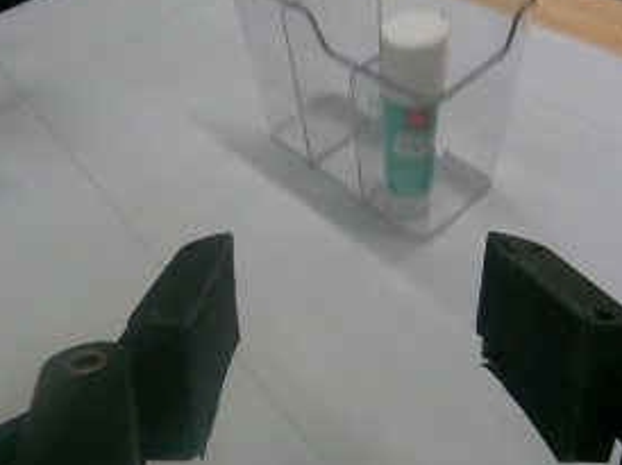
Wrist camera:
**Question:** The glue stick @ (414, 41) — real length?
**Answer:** About 9.0 cm

